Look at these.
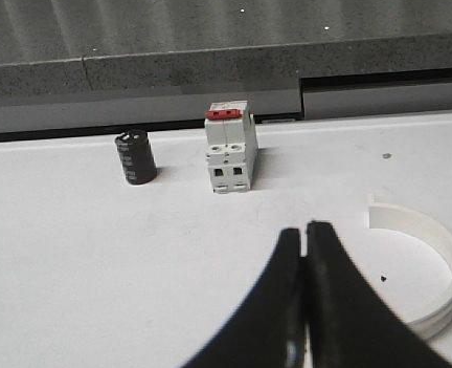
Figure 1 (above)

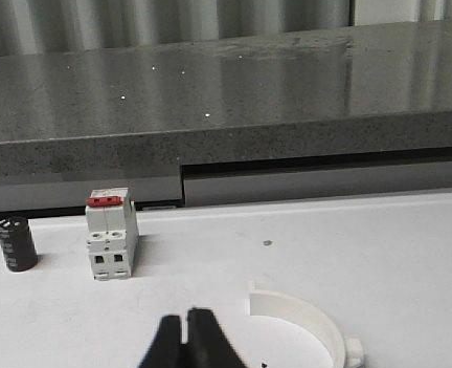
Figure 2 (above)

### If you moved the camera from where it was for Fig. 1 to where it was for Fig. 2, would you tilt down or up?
Up.

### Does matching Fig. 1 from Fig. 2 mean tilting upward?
No.

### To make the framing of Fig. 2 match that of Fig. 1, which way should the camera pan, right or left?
Left.

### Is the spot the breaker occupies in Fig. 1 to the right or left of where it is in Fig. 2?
Right.

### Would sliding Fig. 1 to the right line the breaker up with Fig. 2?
No.

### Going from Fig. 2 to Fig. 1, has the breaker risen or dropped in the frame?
Risen.

